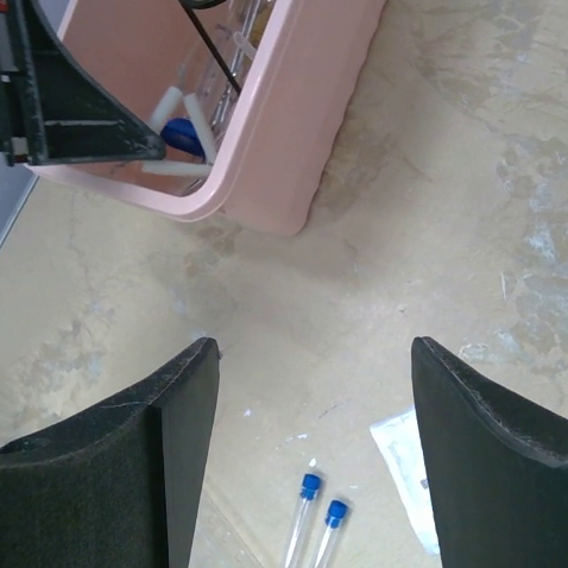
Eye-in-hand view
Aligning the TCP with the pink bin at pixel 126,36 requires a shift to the left.
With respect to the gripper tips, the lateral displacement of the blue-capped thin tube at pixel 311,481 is 0.4 cm left.
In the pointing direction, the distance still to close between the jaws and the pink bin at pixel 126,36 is 36.2 cm.
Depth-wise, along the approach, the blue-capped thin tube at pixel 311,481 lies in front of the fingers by 5.1 cm.
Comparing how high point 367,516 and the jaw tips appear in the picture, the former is lower.
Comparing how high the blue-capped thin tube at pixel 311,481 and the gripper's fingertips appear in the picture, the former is lower.
